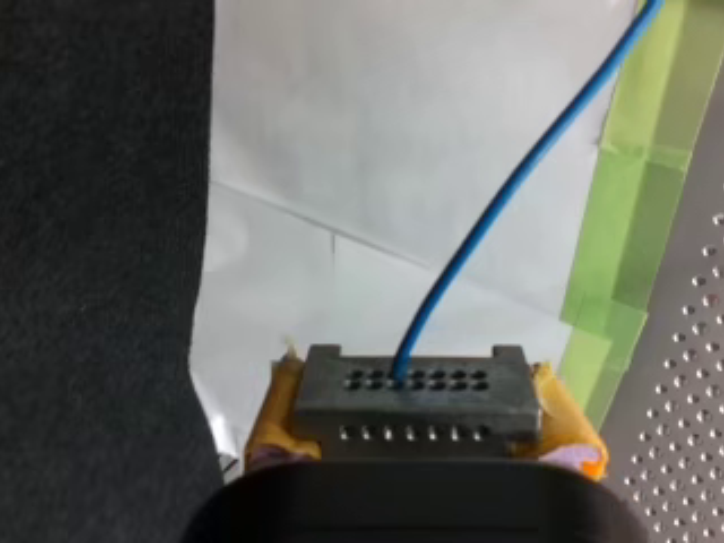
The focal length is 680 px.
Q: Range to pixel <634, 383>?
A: 44.1 cm
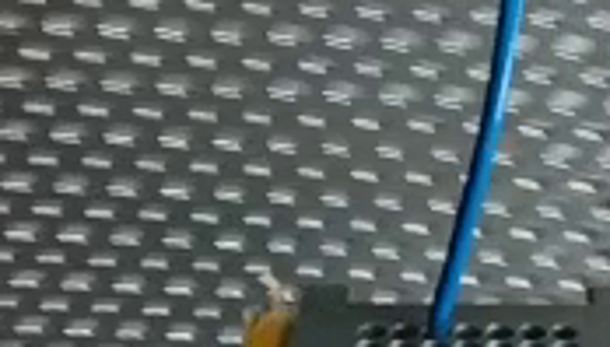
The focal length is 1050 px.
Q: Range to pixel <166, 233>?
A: 41.0 cm
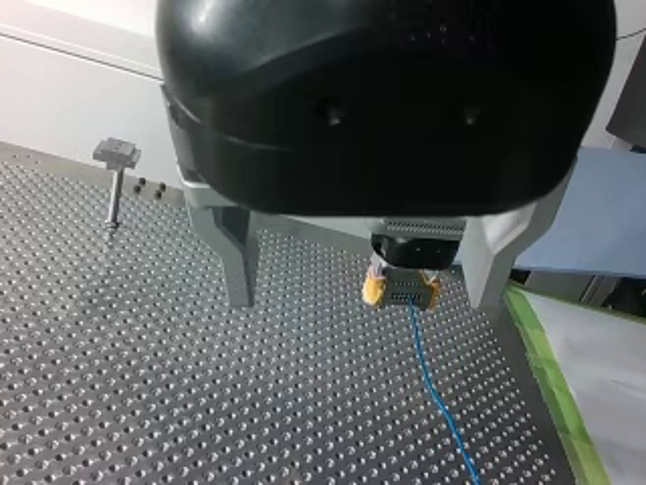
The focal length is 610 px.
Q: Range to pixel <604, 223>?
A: 107.9 cm
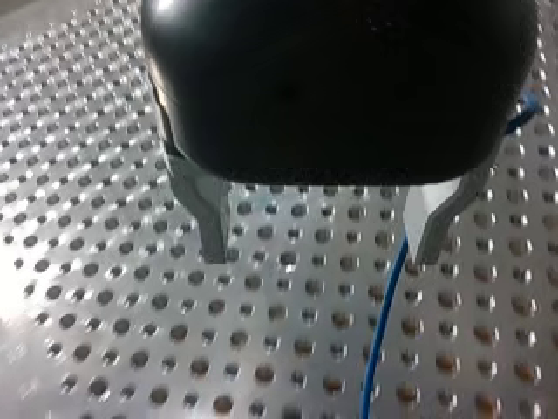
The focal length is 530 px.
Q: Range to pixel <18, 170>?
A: 31.8 cm
